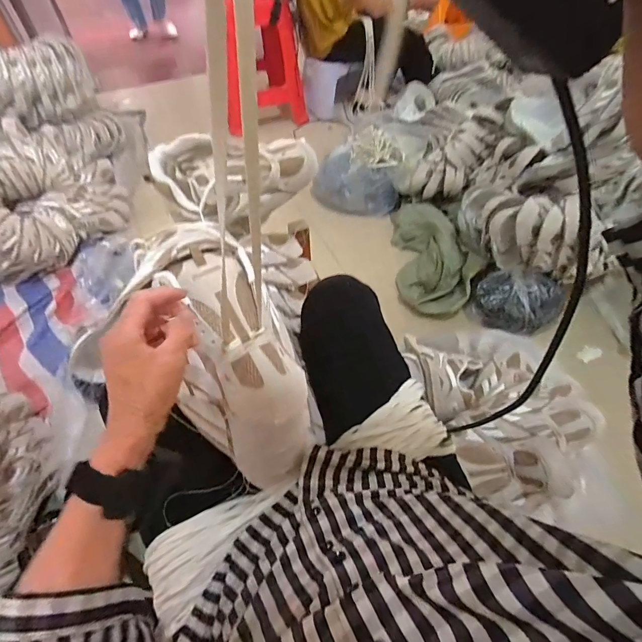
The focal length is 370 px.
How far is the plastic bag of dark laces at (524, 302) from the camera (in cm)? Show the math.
Edges: (471, 302), (566, 302)
Real size ≈ 27.8 cm
Apparent size = 566 − 471 = 95 px
Depth = focal length × real size / apparent size = 370 × 27.8 / 95 = 108.3 cm
